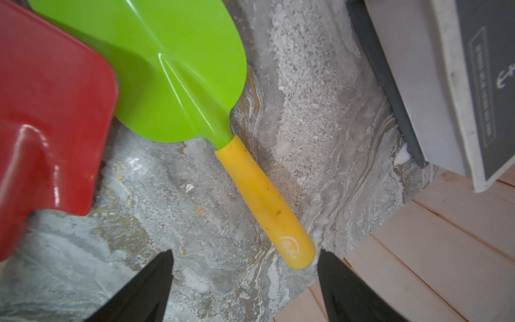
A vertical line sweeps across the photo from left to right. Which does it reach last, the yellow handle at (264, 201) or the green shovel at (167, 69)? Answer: The yellow handle.
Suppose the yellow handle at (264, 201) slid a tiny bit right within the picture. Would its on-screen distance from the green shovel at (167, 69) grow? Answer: Yes.
